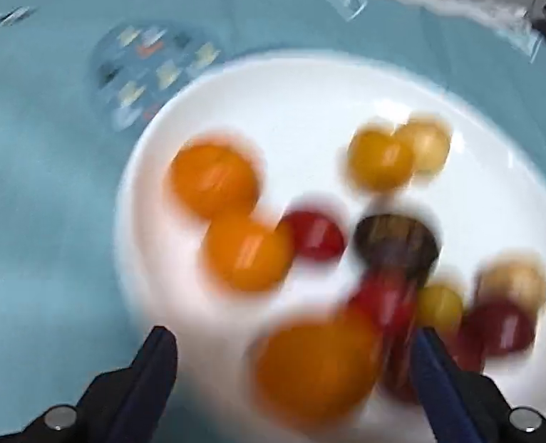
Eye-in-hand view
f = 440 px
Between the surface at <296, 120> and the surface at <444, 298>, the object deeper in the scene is the surface at <296, 120>.
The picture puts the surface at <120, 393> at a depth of 8.6 centimetres.
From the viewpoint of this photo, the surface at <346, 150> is 23.7 centimetres away.
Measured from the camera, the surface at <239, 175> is 19.2 centimetres away.
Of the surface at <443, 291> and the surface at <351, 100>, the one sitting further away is the surface at <351, 100>.
